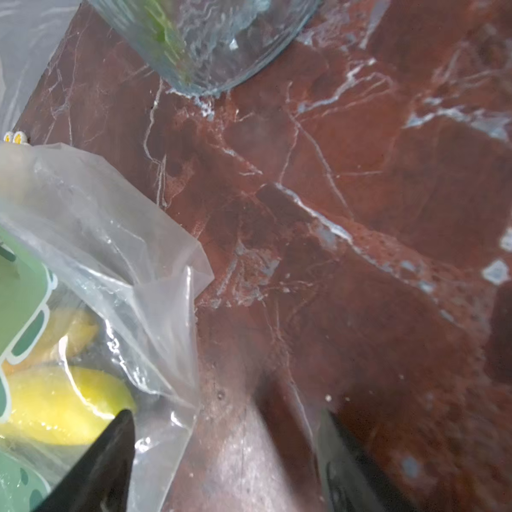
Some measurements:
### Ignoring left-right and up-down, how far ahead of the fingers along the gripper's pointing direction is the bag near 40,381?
Approx. 3.0 centimeters.

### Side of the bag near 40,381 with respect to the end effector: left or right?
Left.

